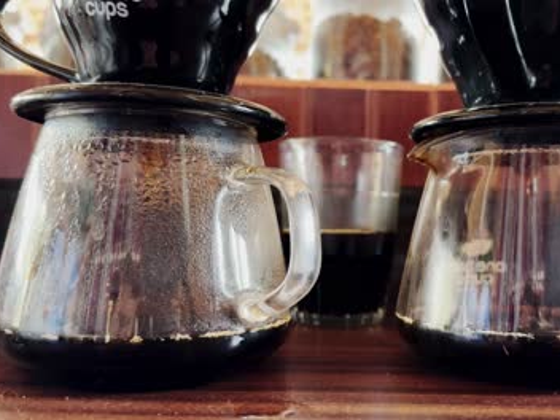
Query: Would you mind estimating how wide the clear glass cup is in cm? Just the number.
Result: 6.3
Query: What's the physical length of the clear glass cup in cm? Just the number.
Result: 10.2
Query: I want to know how far the glass carafe handle located at (298, 244) is from the camera. (Unit: cm) Just the number.
Result: 43.3
